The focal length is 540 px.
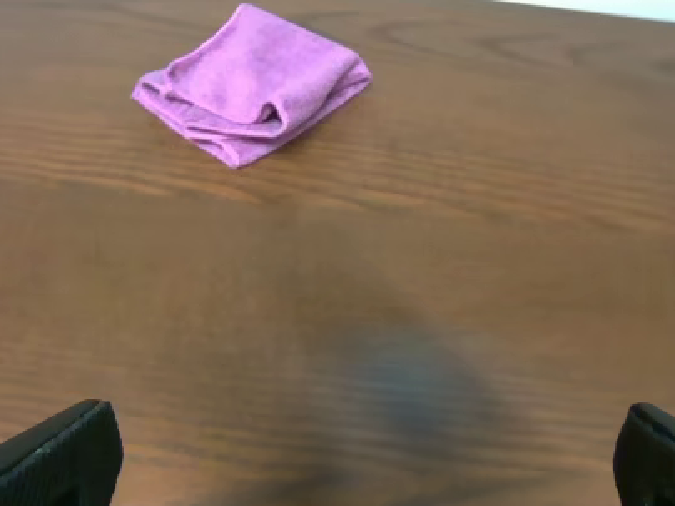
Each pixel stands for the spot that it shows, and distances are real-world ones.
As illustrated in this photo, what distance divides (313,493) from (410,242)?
0.173 meters

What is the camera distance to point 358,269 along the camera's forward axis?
354 millimetres

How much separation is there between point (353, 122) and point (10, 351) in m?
0.288

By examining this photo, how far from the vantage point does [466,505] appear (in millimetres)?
269

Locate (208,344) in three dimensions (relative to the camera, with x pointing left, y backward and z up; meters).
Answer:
(0.073, -0.313, -0.052)

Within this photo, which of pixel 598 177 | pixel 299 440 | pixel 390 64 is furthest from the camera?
pixel 390 64

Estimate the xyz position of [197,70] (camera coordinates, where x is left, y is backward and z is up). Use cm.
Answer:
(10.9, -42.7, 14.3)

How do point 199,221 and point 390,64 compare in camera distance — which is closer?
point 199,221

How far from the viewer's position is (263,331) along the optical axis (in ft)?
1.052

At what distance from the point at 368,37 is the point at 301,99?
0.189 metres

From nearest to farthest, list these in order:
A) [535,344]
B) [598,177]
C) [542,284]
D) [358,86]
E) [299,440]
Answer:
[299,440]
[535,344]
[542,284]
[598,177]
[358,86]

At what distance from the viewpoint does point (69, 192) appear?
0.373 metres

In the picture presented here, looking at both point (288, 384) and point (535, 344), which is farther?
point (535, 344)

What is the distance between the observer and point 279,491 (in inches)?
10.51

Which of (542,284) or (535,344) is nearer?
(535,344)

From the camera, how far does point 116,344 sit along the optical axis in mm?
308

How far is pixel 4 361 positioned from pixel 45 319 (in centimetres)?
2.9

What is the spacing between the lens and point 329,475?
27.3cm

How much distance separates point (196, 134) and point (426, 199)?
0.575ft

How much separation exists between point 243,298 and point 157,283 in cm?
5.3

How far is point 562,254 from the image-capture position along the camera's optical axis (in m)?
0.376

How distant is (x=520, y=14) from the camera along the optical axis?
0.595 meters

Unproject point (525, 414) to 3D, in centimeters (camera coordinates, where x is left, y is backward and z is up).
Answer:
(-10.5, -30.0, -9.1)
